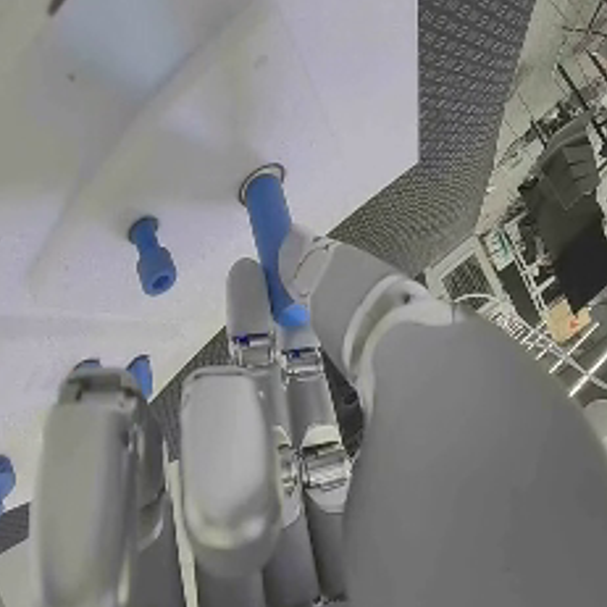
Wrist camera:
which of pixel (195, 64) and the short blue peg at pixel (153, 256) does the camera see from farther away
the short blue peg at pixel (153, 256)
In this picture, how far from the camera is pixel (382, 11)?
10.6 centimeters
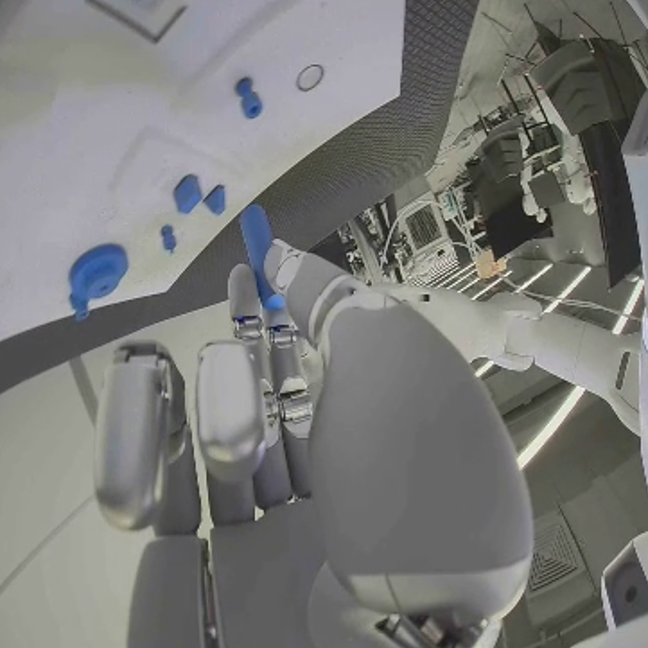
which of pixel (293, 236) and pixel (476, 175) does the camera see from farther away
pixel (476, 175)
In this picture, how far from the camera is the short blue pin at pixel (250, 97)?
12.5 centimeters
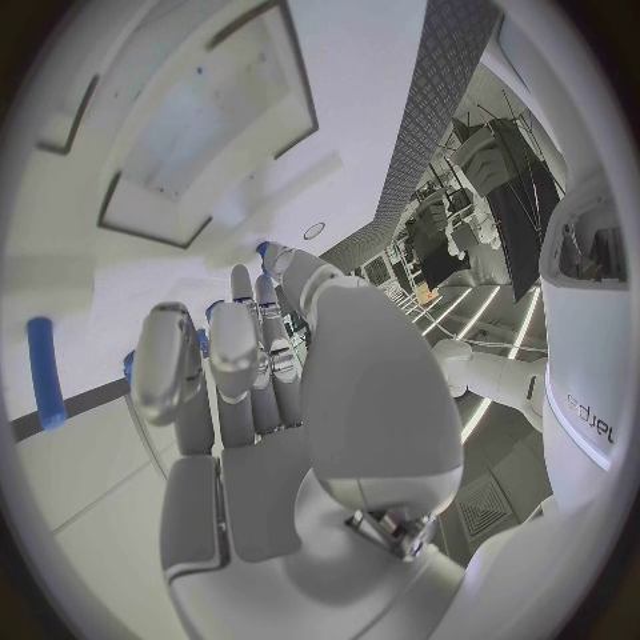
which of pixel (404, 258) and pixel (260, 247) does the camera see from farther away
pixel (404, 258)
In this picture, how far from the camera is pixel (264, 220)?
10.5 centimeters
